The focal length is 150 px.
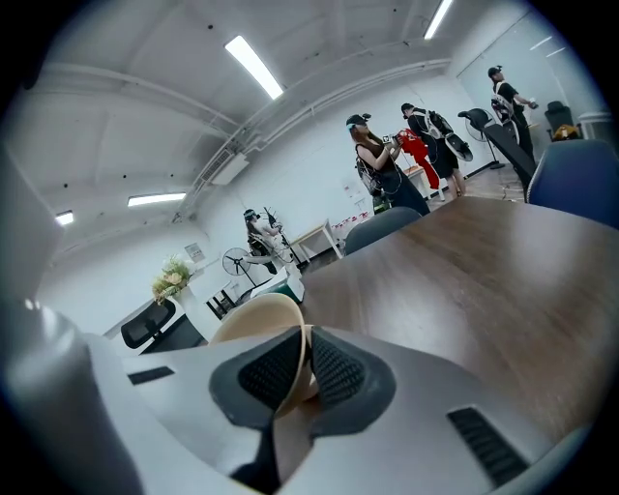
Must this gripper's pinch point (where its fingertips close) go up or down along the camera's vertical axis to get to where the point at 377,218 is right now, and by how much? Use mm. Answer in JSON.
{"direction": "up", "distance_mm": 222}

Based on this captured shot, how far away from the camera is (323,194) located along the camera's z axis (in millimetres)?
2917

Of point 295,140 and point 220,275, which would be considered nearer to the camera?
point 295,140

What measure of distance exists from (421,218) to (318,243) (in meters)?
2.924

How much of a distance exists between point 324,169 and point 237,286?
154.80 inches

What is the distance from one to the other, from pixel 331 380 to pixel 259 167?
3.768m

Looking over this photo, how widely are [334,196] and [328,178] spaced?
39.8 centimetres

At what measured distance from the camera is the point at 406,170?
2.300m

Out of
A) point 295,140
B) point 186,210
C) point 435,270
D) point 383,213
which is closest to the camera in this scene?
point 435,270

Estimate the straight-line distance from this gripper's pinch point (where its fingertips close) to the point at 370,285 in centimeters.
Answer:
22.8

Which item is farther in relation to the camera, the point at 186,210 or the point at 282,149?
the point at 186,210

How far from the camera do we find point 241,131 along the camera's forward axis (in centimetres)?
197.8

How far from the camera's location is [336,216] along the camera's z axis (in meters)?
2.994

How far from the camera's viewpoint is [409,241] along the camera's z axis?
0.343 meters

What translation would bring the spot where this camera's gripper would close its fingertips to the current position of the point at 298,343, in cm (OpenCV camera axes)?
(-0.1, 1.4, -0.7)

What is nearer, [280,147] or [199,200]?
[280,147]

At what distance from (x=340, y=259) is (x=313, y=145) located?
10.142ft

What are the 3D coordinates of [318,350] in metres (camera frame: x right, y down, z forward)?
(0.006, 0.068, 0.093)

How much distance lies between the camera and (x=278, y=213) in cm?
326.7

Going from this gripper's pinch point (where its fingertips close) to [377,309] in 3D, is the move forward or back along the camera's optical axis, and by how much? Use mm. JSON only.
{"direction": "forward", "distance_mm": 116}

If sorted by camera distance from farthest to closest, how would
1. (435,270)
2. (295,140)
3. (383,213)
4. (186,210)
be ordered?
(186,210)
(295,140)
(383,213)
(435,270)

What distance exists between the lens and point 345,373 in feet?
0.213

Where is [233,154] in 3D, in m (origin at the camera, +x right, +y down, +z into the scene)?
(-1.476, -1.948, 2.338)

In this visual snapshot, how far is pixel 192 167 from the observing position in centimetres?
245.2

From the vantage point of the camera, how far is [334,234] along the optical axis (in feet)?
9.861

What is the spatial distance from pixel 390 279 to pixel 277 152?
352.7 centimetres

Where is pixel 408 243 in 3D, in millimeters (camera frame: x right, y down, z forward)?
(258, -29, 339)
